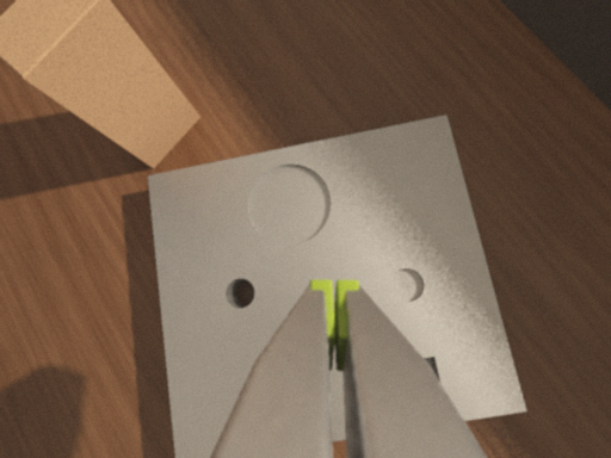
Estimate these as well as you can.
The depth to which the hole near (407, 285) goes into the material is 0.4 cm.
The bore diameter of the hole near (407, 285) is 2.0 cm.
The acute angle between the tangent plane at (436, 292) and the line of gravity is 90 degrees.
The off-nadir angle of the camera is 12 degrees.
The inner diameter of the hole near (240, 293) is 1.8 cm.
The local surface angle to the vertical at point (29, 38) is 90 degrees.
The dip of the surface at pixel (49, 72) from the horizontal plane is 90 degrees.
